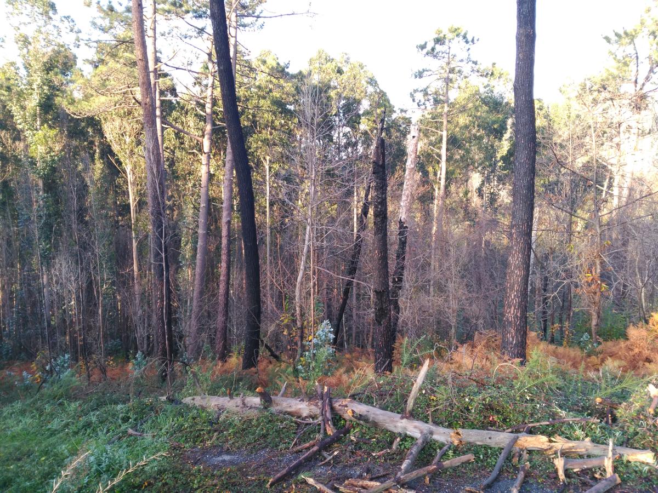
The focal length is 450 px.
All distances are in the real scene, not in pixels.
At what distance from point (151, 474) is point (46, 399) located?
14.8 ft

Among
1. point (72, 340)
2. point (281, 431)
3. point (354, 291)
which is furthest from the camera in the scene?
point (354, 291)

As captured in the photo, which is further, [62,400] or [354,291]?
[354,291]

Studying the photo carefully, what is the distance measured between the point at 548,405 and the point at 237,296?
1845 centimetres

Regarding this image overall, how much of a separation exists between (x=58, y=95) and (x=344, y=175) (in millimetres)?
17482

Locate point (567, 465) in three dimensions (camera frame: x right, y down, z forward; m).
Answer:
(2.22, 2.04, 4.21)

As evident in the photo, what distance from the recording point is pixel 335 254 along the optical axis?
13836 mm

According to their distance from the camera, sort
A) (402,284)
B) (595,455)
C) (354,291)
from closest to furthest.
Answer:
(595,455)
(402,284)
(354,291)

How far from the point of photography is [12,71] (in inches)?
869

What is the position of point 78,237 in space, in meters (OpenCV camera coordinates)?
(-9.33, -0.34, 16.88)

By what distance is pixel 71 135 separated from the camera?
77.0 ft

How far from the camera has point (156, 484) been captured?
15.0 feet

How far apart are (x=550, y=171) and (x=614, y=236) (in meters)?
4.64

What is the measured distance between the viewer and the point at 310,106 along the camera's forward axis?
11.7m

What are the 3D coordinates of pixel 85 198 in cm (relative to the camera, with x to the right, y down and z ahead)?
(-1113, -222, 2077)

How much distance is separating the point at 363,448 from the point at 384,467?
1.45 feet

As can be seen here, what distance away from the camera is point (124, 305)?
22297 mm

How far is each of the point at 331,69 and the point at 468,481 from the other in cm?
2174

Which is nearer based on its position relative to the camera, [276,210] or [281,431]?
[281,431]

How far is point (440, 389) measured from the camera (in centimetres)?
560

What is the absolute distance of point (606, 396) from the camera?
5.66 metres

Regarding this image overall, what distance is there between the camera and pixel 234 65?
15.5m

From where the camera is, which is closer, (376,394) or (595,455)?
(595,455)
